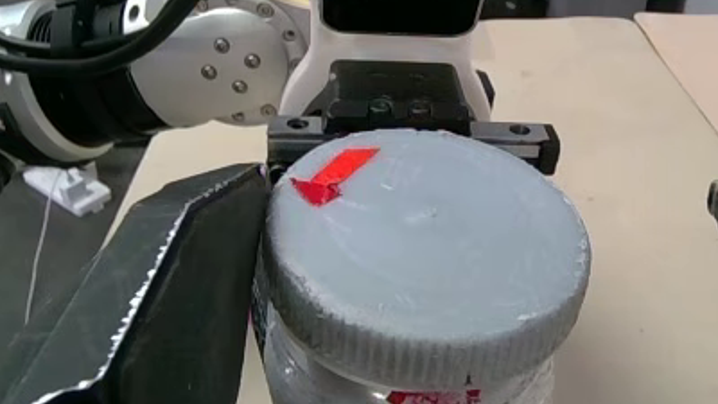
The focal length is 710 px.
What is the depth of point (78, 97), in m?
0.26
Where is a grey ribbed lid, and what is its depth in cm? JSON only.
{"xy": [438, 279], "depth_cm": 9.2}
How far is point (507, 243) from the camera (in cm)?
9.9
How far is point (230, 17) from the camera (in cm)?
24.8
